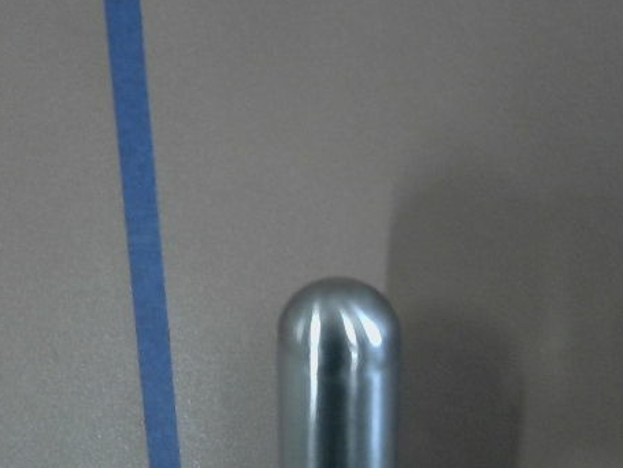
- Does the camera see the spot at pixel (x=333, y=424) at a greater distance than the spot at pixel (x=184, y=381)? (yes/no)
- no
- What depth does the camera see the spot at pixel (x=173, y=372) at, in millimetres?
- about 174 mm
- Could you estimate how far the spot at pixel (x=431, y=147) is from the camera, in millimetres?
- about 145 mm
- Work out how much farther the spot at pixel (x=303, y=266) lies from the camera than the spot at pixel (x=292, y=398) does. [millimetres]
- about 31 mm
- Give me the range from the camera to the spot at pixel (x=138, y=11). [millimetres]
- about 155 mm
